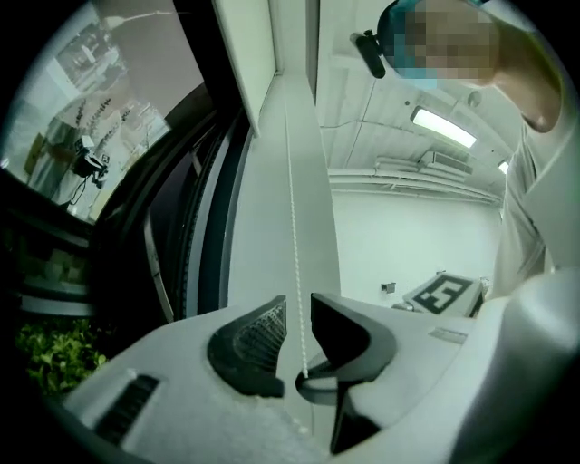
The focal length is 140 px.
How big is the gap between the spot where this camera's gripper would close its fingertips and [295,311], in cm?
16.0

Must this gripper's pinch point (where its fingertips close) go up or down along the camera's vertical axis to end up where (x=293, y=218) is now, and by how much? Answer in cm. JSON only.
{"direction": "up", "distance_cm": 8.0}

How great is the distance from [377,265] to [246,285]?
190.5cm

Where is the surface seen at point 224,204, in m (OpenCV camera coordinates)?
(-0.145, -0.057, 0.270)

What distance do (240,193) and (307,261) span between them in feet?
0.74

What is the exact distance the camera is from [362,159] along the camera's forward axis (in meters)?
1.76

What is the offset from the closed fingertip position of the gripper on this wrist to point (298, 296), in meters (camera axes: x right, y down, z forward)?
(0.004, 0.072, 0.134)

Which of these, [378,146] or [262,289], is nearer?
[262,289]

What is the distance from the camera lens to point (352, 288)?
5.229 ft

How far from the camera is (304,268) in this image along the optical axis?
0.26 m

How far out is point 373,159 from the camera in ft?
5.68

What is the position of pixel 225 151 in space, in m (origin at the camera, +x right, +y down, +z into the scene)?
(-0.168, -0.199, 0.294)

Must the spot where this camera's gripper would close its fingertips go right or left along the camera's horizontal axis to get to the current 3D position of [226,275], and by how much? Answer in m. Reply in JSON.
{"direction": "left", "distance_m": 0.137}

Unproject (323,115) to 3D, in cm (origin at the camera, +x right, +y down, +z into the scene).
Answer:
(30.4, -114.9, 110.1)

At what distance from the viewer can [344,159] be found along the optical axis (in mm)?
1789

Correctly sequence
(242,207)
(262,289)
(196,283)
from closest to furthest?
(196,283) → (262,289) → (242,207)

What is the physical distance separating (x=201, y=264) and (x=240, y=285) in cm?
8.7

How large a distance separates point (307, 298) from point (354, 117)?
6.011 feet

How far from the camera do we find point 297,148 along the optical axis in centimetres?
35.9

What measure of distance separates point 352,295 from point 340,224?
38.45 inches

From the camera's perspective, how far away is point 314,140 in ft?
1.21

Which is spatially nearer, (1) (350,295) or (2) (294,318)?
(2) (294,318)

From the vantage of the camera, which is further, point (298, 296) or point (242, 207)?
point (242, 207)

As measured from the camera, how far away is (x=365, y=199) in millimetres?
1957

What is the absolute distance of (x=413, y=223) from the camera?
1759mm

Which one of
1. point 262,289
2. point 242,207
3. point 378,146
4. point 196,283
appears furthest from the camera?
point 378,146
